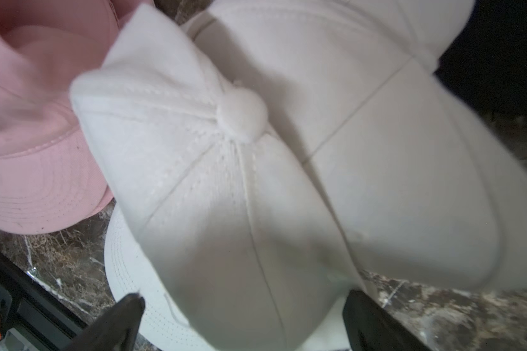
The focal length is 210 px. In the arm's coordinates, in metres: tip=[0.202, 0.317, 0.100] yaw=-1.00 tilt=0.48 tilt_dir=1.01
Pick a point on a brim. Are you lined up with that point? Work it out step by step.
Brim: at (35, 193)
Going straight down, the gripper lands at: (268, 242)
Offset right in the image: about -0.173 m
Offset up in the image: about 0.040 m
Image right, in the arm's axes = (cos(yaw), sin(yaw)) = (cos(-1.00), sin(-1.00)) = (0.540, -0.841)
Image up, in the arm's axes = (-sin(yaw), cos(yaw)) = (0.841, 0.540)
Move = offset right * image right + offset up * image up = -0.173 * (0.540, -0.841) + 0.040 * (0.841, 0.540) = (-0.060, 0.167) m
Target = tip + move = (0.202, 0.317) + (-0.060, 0.167) = (0.142, 0.484) m
Distance to move = sqrt((-0.060)^2 + 0.167^2) = 0.177 m
Lined up (within 0.02 m)? 0.177 >= 0.02, so no
